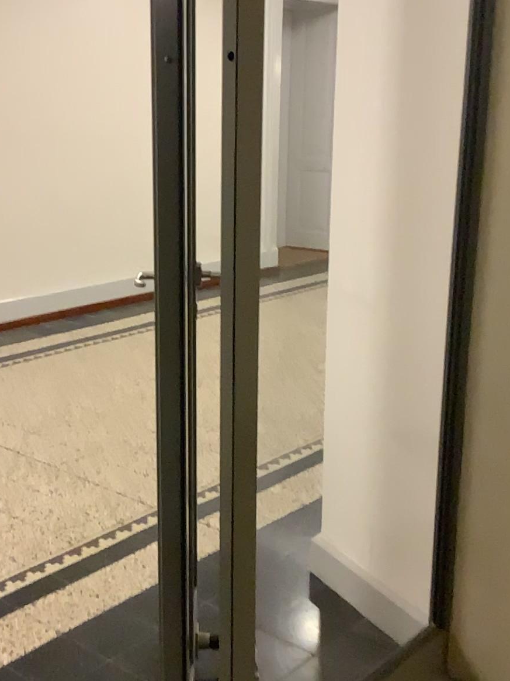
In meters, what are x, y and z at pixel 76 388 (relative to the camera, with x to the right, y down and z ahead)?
(-0.93, 0.25, 4.83)

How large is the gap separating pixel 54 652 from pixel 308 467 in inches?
44.0

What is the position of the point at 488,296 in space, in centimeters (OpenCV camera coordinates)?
(56, -11, 229)

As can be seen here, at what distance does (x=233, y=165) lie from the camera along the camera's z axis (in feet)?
5.88

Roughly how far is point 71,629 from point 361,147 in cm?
161

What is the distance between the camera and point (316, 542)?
2.95 m

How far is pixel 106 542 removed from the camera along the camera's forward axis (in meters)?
3.21

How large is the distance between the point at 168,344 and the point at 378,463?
3.74ft

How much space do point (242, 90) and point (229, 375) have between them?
53 cm

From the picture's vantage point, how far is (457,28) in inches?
87.2

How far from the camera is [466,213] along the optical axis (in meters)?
2.30

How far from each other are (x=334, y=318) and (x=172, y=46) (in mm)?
1280

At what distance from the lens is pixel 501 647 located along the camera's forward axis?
8.07ft

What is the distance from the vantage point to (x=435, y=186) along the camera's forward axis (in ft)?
7.75

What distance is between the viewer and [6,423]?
4330 millimetres

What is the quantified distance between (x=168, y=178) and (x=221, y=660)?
3.16ft

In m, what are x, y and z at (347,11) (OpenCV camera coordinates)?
(0.26, -0.92, 2.60)

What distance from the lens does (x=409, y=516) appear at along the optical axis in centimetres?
260
